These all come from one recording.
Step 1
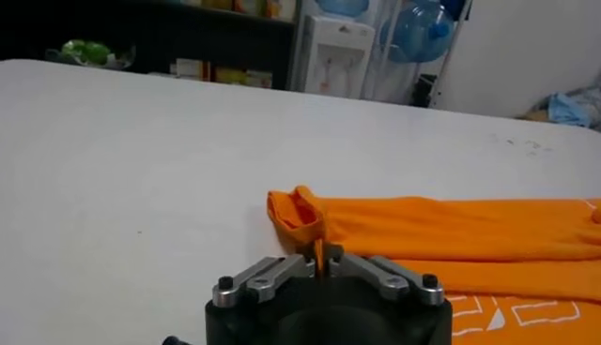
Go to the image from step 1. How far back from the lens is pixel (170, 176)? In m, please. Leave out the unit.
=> 0.300
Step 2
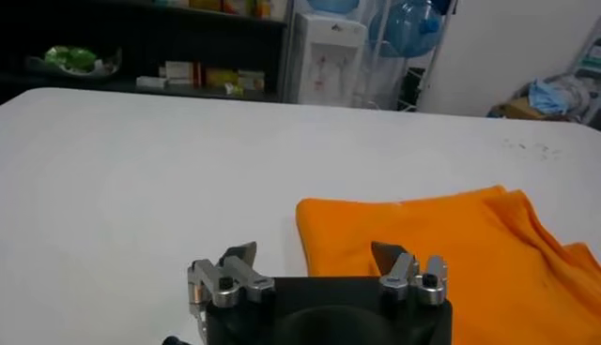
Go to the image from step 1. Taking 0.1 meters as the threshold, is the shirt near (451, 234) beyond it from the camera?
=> yes
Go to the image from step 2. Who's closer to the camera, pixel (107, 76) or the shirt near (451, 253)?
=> shirt near (451, 253)
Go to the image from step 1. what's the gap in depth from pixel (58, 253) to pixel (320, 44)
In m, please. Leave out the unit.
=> 1.214
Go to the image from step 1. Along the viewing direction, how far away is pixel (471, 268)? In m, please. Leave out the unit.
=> 0.261
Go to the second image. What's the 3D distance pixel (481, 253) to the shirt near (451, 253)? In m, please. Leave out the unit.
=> 0.033
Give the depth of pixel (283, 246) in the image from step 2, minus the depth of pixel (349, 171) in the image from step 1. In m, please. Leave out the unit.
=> -0.082
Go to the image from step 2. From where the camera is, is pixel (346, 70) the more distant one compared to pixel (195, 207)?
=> yes
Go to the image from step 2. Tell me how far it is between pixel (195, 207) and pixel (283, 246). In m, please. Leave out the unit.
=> 0.100
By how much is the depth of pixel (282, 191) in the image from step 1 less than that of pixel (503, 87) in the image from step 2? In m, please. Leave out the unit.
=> 1.860
